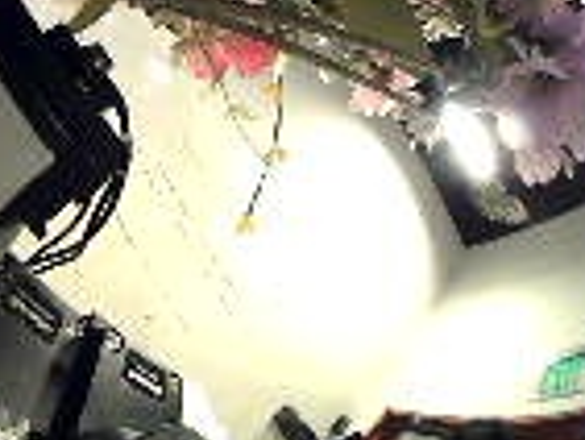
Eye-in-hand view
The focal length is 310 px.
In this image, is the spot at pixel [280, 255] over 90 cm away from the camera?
Yes.

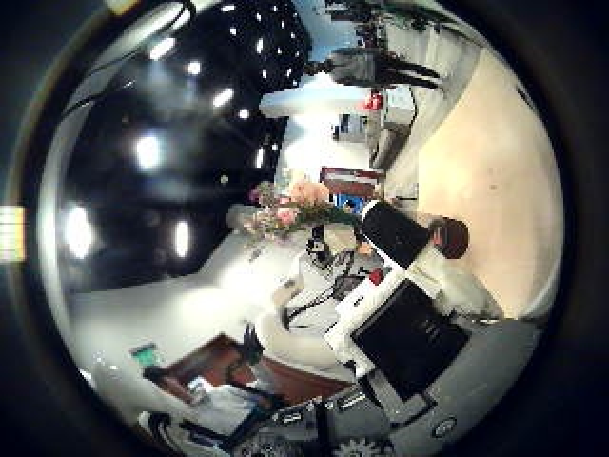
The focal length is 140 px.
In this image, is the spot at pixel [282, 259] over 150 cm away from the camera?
Yes.

